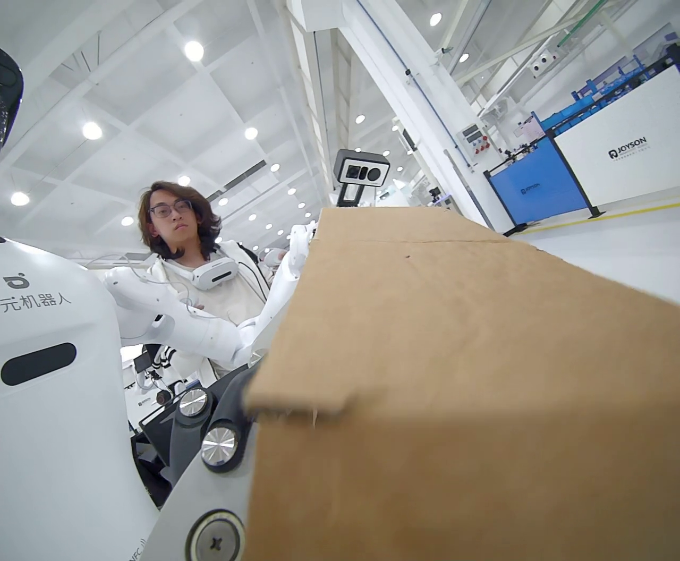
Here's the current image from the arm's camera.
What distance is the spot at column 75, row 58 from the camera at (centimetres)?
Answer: 214.7
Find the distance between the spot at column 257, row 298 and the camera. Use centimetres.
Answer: 83.5
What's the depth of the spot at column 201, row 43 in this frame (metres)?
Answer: 2.675
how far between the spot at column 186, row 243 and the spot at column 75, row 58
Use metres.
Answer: 2.997
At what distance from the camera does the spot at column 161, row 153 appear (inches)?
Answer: 140.4
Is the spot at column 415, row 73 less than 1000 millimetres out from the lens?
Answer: no
